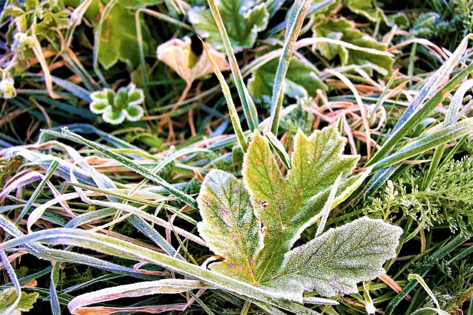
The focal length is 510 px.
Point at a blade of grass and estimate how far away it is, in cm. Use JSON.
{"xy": [135, 167], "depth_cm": 19.9}
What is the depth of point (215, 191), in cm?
19.9
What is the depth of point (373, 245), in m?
0.182
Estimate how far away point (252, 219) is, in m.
0.195
